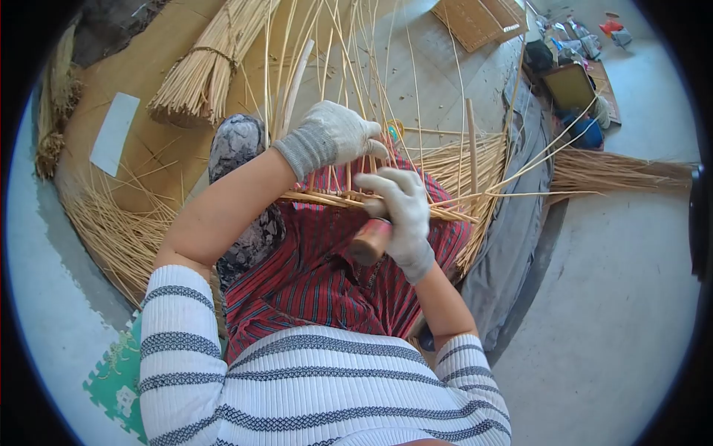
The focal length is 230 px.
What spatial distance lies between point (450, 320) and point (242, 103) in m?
0.904

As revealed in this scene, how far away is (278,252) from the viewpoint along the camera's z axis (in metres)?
0.389

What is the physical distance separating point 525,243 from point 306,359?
1343mm

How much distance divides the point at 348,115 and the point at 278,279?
304 millimetres

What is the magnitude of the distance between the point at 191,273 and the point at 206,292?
1.07 inches

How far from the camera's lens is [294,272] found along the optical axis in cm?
42.8

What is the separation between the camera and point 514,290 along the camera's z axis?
113.3 cm

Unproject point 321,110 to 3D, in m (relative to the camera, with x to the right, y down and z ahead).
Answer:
(-0.050, -0.152, 0.283)

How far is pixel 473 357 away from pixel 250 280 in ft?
1.300

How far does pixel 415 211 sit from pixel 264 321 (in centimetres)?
28.4

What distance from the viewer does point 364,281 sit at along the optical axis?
1.663 feet

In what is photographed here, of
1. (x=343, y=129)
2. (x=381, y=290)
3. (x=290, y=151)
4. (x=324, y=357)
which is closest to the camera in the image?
(x=324, y=357)

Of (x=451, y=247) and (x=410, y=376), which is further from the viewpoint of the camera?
(x=451, y=247)

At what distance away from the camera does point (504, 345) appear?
1056mm

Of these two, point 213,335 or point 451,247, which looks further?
point 451,247

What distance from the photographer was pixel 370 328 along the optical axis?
38.8 centimetres

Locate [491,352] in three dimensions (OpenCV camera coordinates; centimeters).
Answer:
(84.4, 81.8, 108.6)

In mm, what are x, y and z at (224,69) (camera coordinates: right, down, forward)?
(-436, -502, 531)

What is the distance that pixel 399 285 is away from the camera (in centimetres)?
50.4

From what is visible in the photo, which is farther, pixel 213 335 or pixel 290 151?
pixel 290 151

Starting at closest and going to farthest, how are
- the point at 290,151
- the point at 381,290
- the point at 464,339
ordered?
the point at 290,151 < the point at 464,339 < the point at 381,290

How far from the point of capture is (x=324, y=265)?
48.2 centimetres

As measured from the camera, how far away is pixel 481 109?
101.0 centimetres
